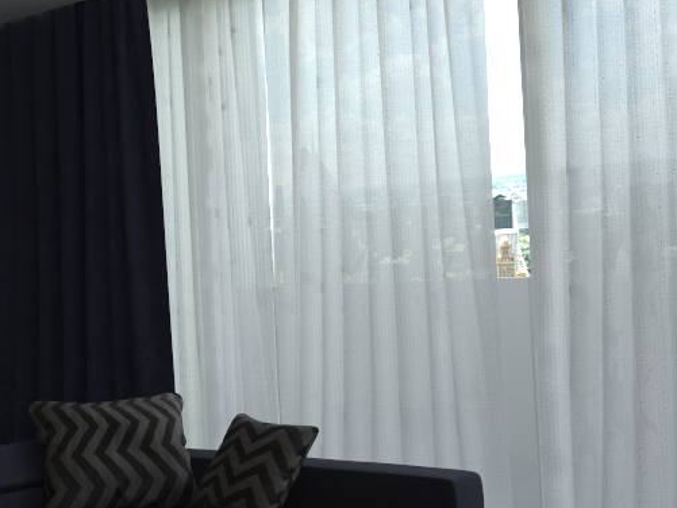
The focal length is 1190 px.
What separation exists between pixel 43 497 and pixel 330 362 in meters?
1.29

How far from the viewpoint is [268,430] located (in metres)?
4.24

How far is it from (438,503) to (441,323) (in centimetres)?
95

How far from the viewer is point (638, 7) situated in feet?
13.2

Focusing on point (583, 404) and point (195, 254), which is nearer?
point (583, 404)

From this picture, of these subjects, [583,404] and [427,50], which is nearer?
[583,404]

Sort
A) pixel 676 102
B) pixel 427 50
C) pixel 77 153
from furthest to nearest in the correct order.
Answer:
pixel 77 153
pixel 427 50
pixel 676 102

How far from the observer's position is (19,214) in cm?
606

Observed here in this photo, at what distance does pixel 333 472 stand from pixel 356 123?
1494mm

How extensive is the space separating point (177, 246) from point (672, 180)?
240 cm

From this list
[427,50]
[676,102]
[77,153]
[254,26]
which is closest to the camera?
[676,102]

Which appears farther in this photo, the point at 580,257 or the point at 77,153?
the point at 77,153

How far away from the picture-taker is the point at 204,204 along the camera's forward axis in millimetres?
5391

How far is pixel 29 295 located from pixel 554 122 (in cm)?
303

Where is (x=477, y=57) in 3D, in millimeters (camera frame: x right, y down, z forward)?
(520, -736, 4476)

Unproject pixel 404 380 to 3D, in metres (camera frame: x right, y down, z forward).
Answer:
(0.26, 0.49, 4.67)

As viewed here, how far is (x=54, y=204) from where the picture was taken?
596cm

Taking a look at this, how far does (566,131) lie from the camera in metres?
4.14

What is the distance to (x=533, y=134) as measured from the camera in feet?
14.1

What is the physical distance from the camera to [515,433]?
14.9 feet

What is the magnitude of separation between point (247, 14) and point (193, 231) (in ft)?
3.26

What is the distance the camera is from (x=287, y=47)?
200 inches

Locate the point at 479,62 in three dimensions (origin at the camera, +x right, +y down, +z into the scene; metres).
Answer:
(0.52, -0.72, 4.47)
